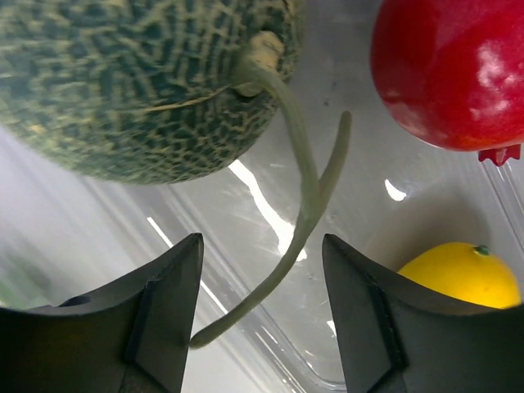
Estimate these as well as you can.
To move the yellow fruit near [461, 270] to the centre of the picture, should it be slid left or right?

Left

Stretching a string straight from the camera to each, which of the yellow fruit near [461, 270] or the red fruit near [448, 56] needs more string?

The yellow fruit

If a depth map placed the red fruit near [448, 56] at the distance where the yellow fruit near [461, 270] really is, would the mapped distance for the red fruit near [448, 56] be too low or too high?

Too high

